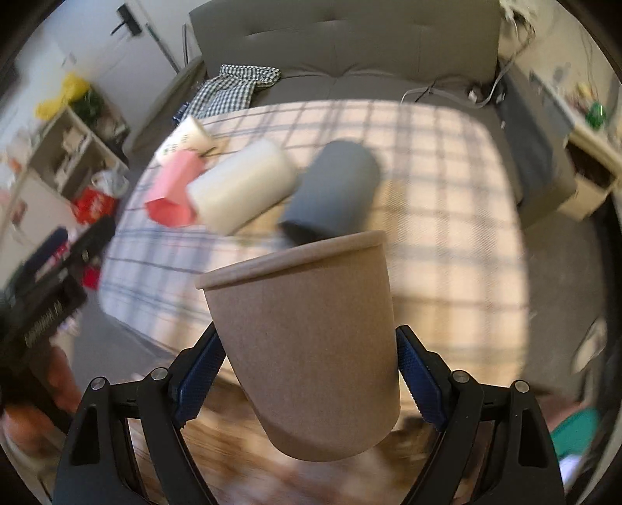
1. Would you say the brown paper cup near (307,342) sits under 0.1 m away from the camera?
Yes.
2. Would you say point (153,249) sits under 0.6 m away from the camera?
Yes.
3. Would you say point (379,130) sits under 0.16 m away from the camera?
No.
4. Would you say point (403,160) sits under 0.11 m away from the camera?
No.
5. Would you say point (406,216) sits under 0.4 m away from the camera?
Yes.
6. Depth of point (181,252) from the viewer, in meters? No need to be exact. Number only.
0.27
